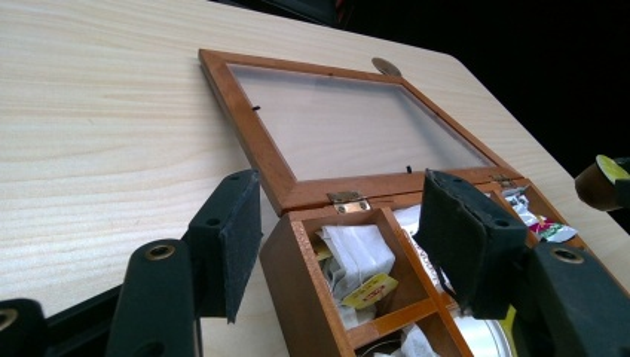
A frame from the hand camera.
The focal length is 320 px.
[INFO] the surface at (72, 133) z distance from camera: 19.9 cm
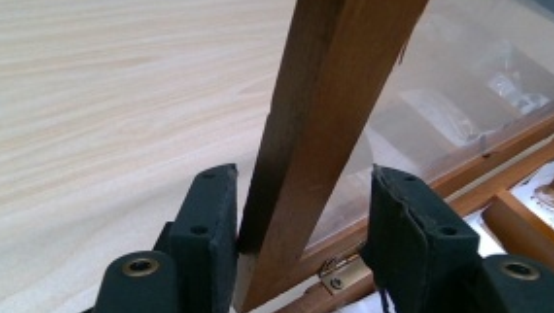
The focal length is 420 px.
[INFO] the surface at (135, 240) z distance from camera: 18.8 cm
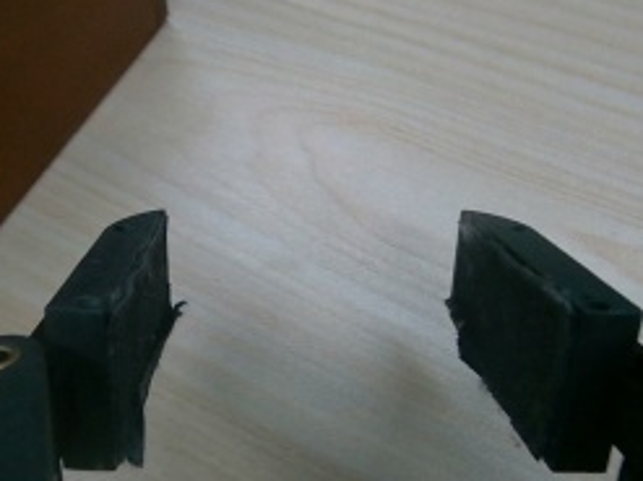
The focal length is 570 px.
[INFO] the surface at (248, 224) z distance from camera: 13.2 cm
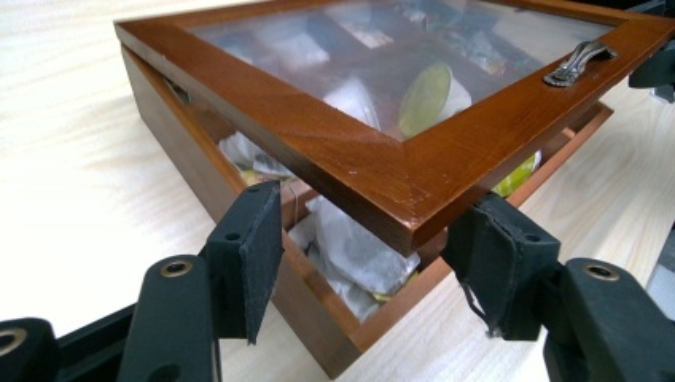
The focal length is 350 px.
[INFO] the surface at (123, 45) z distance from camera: 18.5 cm
